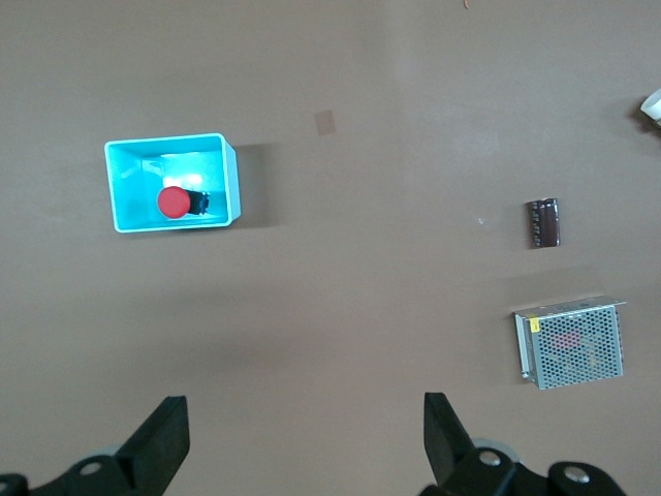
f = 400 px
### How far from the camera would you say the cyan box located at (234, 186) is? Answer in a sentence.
The cyan box located at (234, 186) has a depth from the camera of 512 millimetres.

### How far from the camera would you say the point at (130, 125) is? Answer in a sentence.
The point at (130, 125) has a depth from the camera of 537 millimetres.

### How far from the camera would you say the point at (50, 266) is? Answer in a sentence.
The point at (50, 266) has a depth from the camera of 564 millimetres.

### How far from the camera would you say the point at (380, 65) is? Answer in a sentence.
The point at (380, 65) has a depth from the camera of 517 millimetres.

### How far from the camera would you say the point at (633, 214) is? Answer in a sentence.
The point at (633, 214) has a depth from the camera of 530 millimetres.

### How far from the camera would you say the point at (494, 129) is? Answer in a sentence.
The point at (494, 129) has a depth from the camera of 523 millimetres.

